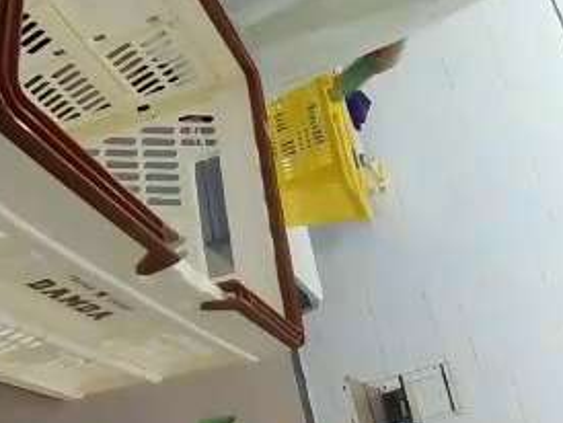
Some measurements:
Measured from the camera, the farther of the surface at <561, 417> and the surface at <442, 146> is the surface at <442, 146>.
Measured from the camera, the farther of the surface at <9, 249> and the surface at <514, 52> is the surface at <514, 52>.
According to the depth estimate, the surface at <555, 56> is 4.64 metres from the camera.
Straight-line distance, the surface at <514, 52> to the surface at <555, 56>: 0.28 metres.
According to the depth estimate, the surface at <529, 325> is 4.25 metres from the camera.
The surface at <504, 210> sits 4.48 metres from the camera.
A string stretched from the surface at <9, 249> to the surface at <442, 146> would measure 4.59 metres.
